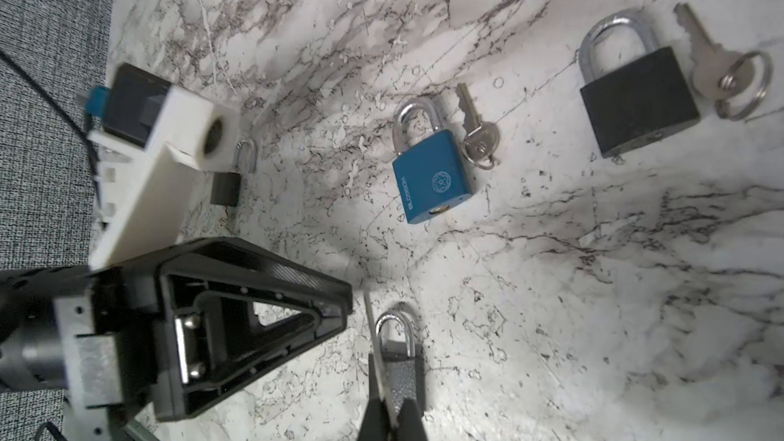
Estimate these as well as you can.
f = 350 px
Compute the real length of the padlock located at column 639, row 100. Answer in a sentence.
Tip to tip, the padlock located at column 639, row 100 measures about 0.054 metres.

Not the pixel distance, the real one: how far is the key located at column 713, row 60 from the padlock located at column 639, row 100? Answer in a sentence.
From the key located at column 713, row 60 to the padlock located at column 639, row 100 it is 0.027 metres.

